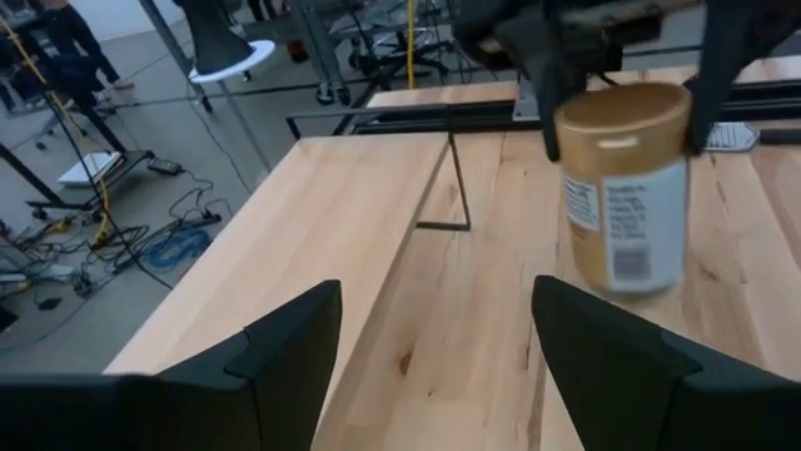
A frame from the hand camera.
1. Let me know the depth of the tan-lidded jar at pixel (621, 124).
~17.4 centimeters
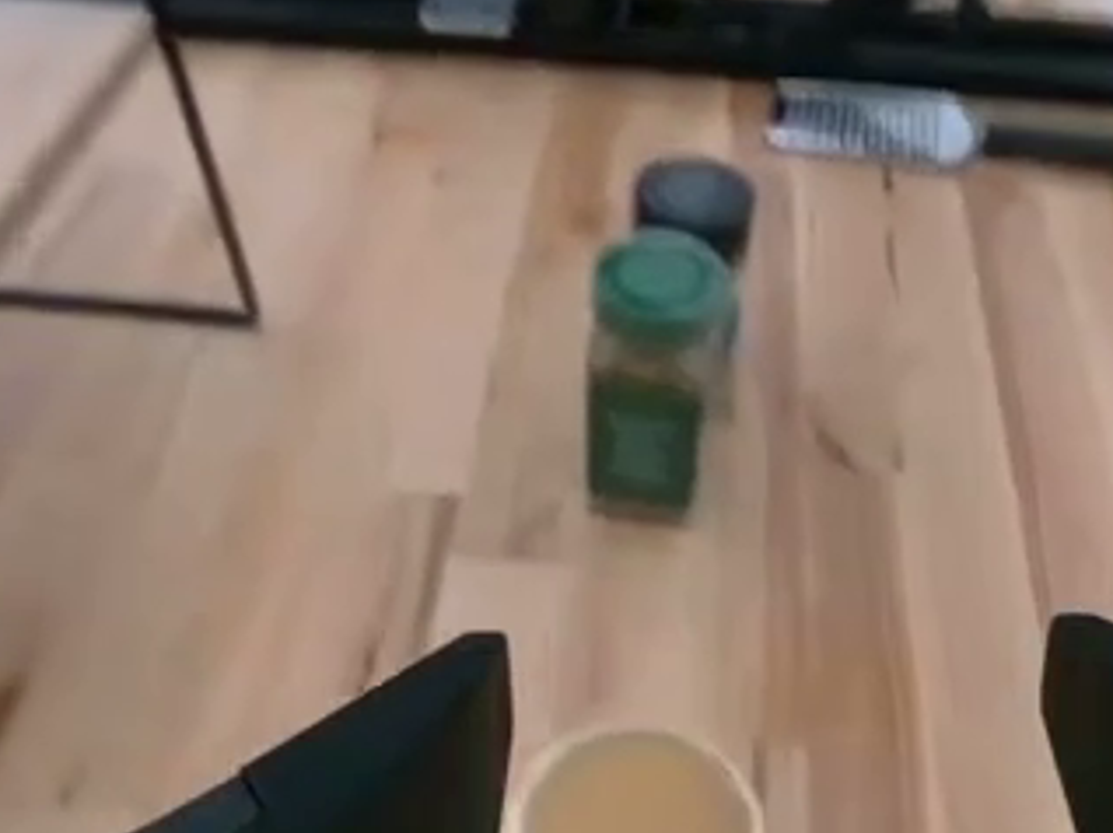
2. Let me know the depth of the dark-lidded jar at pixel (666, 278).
~37.4 centimeters
